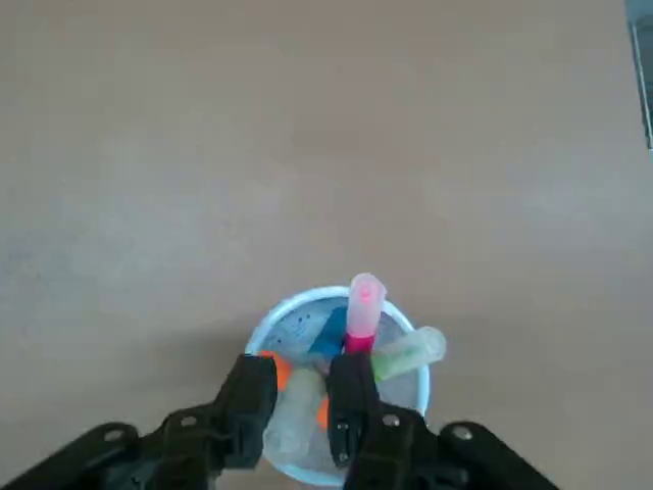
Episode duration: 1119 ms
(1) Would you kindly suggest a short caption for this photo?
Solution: Gripper reaching over colorful items
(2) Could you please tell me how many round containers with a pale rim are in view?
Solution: Just one
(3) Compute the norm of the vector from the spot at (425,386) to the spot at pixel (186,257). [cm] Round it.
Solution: 17 cm
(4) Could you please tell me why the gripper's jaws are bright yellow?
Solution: The gripper's jaws are actually black, not bright yellow.
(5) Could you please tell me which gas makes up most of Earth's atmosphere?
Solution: Nitrogen
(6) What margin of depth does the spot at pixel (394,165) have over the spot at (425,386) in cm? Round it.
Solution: 11 cm
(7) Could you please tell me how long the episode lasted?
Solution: 1119 ms
